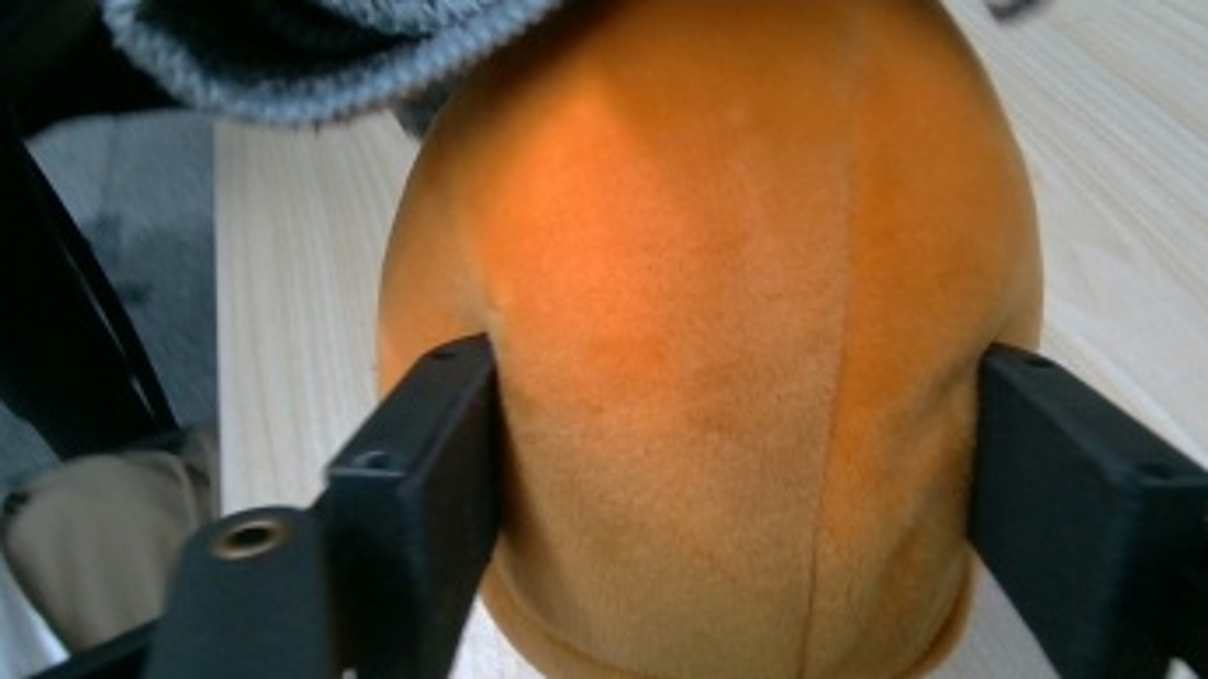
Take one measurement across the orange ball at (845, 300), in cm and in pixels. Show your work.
True span ≈ 6.8 cm
Opposite edges: (508, 461), (1036, 210)
Apparent span = √((1036 - 508)² + (461 - 210)²) = 585 px
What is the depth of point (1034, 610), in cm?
7.9
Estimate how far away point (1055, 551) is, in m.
0.075
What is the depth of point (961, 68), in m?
0.086
